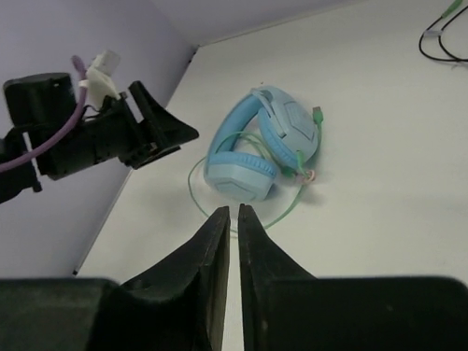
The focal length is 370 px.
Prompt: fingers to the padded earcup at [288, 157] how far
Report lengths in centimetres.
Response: about 35.2 centimetres

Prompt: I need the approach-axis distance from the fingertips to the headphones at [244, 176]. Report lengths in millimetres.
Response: about 219 millimetres

